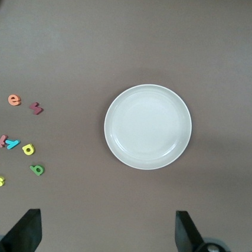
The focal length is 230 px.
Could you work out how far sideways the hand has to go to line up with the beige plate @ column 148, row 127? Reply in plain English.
Something like 6.9 cm to the right.
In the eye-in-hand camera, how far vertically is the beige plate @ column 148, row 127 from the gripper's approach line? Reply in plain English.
Moving 2.7 cm up aligns it.
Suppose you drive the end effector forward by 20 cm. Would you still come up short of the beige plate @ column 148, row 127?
yep
